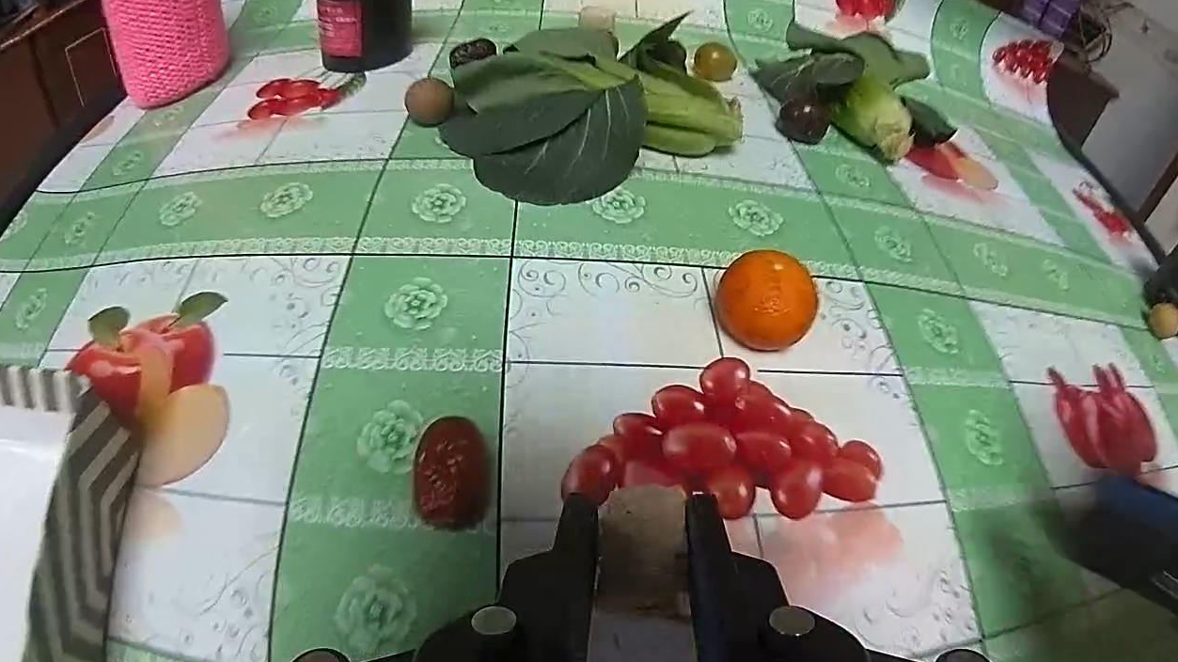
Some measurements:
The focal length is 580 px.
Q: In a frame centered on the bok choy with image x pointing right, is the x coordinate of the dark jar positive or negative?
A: negative
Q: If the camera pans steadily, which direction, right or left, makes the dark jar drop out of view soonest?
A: right
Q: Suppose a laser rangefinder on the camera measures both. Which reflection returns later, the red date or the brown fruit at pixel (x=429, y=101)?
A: the brown fruit
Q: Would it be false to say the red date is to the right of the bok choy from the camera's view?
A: yes
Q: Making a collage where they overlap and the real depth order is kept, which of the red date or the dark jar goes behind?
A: the dark jar
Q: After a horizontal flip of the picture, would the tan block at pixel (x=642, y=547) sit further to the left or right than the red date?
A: left
